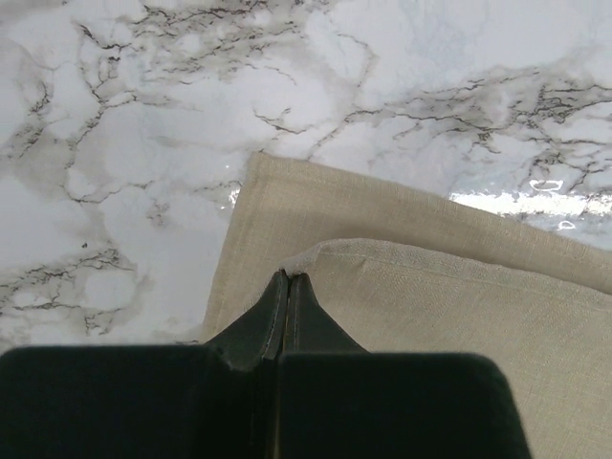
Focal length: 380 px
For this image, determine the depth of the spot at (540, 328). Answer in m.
about 0.199m
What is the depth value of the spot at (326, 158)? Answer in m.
about 0.204m
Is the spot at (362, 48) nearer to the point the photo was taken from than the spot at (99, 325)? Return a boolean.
true
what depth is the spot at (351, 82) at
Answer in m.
about 0.196m
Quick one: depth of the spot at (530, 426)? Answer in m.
about 0.208m
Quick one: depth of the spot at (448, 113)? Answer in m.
about 0.193m
